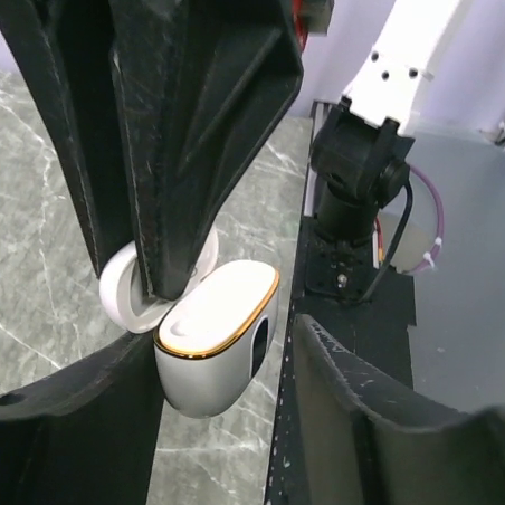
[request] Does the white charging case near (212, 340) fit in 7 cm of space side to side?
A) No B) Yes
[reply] B
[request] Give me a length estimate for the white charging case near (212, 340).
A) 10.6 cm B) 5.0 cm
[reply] B
